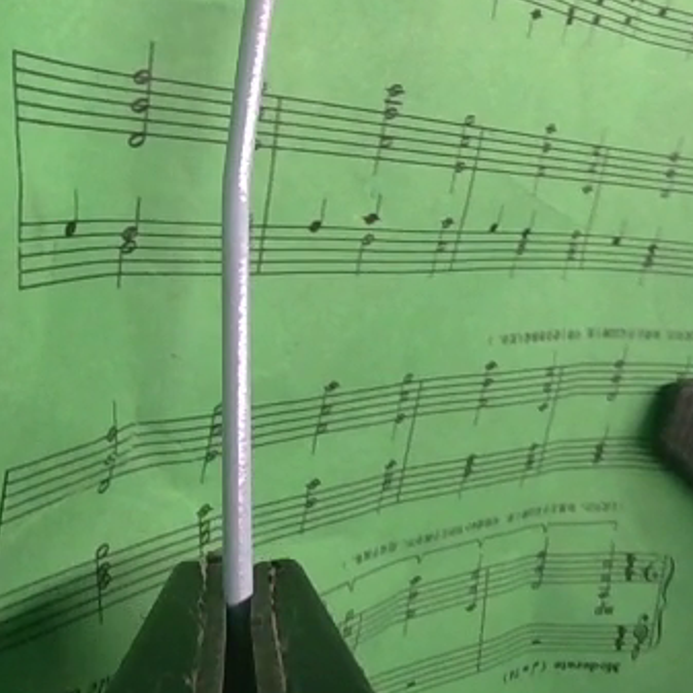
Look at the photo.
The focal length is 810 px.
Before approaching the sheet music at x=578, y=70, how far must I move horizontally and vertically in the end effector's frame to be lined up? right by 5.9 centimeters / up by 5.1 centimeters
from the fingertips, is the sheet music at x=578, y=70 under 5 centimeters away nope
